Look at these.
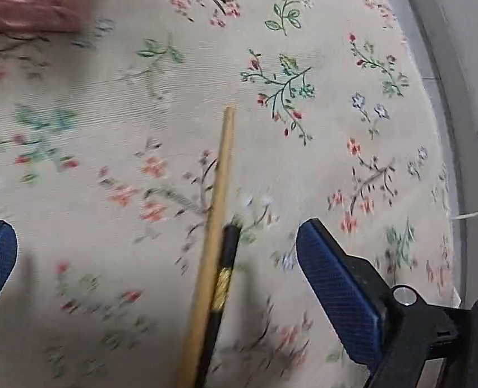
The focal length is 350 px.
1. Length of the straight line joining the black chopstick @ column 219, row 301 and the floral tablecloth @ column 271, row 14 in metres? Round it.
0.16
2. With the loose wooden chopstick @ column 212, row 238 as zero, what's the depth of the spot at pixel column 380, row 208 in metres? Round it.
0.04
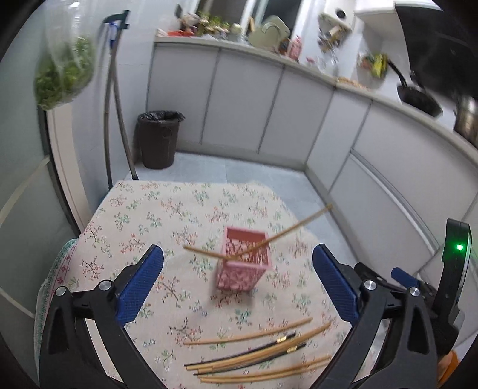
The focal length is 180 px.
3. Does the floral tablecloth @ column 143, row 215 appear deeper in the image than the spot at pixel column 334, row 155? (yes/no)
no
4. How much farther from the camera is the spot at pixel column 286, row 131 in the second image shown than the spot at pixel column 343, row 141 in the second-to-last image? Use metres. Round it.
1.01
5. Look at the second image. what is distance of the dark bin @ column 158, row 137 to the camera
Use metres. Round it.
0.88
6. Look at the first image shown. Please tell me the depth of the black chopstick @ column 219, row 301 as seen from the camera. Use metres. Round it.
0.16
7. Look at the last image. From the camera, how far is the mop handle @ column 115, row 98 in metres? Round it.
0.45
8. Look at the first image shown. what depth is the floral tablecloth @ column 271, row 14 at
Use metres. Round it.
0.19
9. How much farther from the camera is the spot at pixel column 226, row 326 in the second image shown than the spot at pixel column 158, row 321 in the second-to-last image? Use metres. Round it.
0.10
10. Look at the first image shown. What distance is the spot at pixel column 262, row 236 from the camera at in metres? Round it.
0.17
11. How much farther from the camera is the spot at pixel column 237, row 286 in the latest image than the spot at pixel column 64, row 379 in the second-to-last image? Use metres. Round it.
0.17
